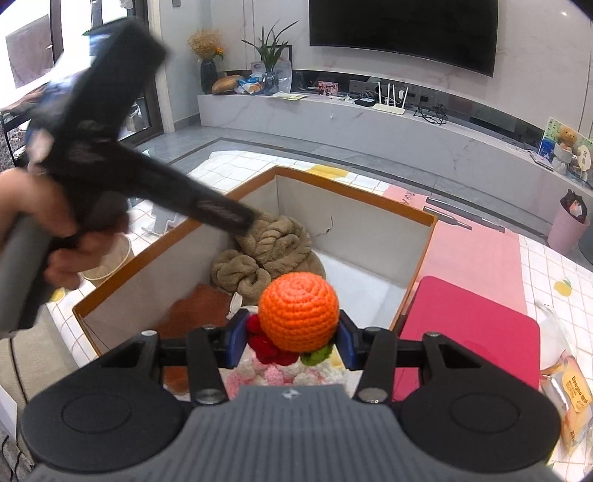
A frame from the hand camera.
Q1. When you look at this photo, can you tell me which of the two, the surface at (380,258) or the surface at (158,350), is positioned farther away from the camera that took it?
(1) the surface at (158,350) (2) the surface at (380,258)
A1. 2

Q2. How far is the surface at (315,32) from me, looking through this camera?
(1) 907 cm (2) 265 cm (3) 143 cm (4) 490 cm
A2. 3

Q3. Distance of the surface at (380,258) relative to the surface at (424,127)?
(1) 139 cm (2) 87 cm
A3. 1

